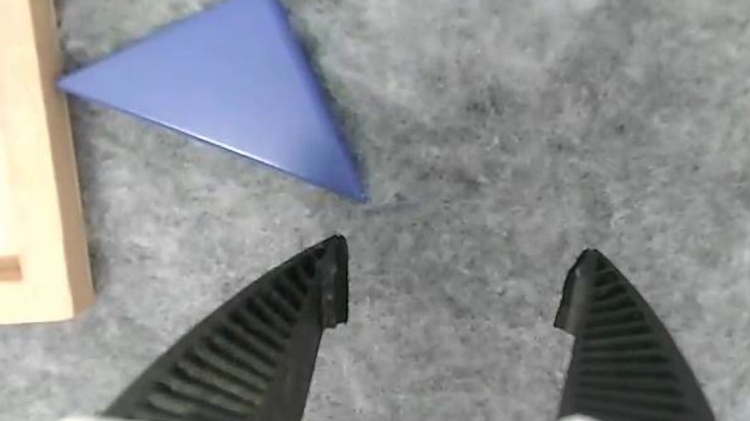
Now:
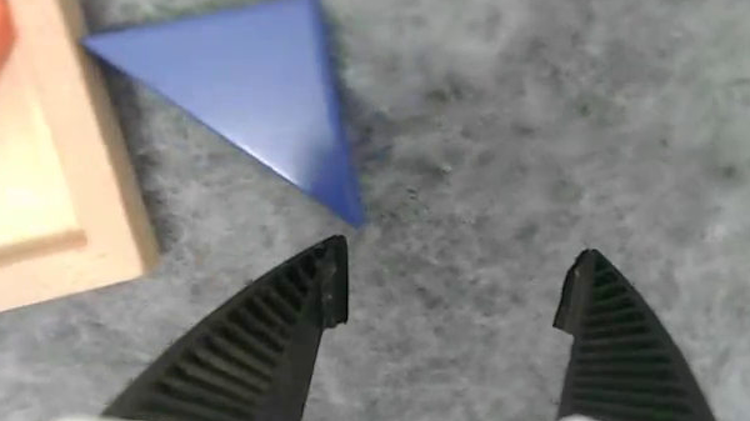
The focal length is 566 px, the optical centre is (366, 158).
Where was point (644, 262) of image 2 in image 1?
[669, 283]
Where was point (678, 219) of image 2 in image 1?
[705, 241]
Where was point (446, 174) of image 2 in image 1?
[482, 185]
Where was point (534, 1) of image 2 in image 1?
[579, 21]
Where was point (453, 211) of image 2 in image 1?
[485, 222]
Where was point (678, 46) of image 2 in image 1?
[716, 72]
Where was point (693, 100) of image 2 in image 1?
[727, 126]
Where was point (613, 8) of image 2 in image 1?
[655, 31]
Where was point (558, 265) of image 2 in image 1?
hidden
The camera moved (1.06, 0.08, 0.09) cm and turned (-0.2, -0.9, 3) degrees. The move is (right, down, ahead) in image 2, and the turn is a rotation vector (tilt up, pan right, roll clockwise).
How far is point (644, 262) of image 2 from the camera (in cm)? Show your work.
Same point in image 1: (669, 283)
Lens distortion: small
With the camera's turn undone = (669, 283) rotated by (0.2, 0.9, -3) degrees = (686, 266)
Shift in x = 686 - 644 = 42 px
Pixels from centre = 686 - 366 = 320 px
Depth = (focal length * move right - pixels from centre * move ahead) / shift = (566 * 1.06 - 320 * 0.09) / 42 = (599.96 - 28.8) / 42 = 571.16 / 42 = 13.6 cm
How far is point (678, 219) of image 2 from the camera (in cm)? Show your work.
Same point in image 1: (705, 241)
Lens distortion: small
With the camera's turn undone = (705, 241) rotated by (0.2, 0.9, -3) degrees = (721, 222)
Shift in x = 721 - 678 = 43 px
Pixels from centre = 721 - 366 = 355 px
Depth = (focal length * move right - pixels from centre * move ahead) / shift = (566 * 1.06 - 355 * 0.09) / 43 = (599.96 - 31.95) / 43 = 568.01 / 43 = 13.2 cm
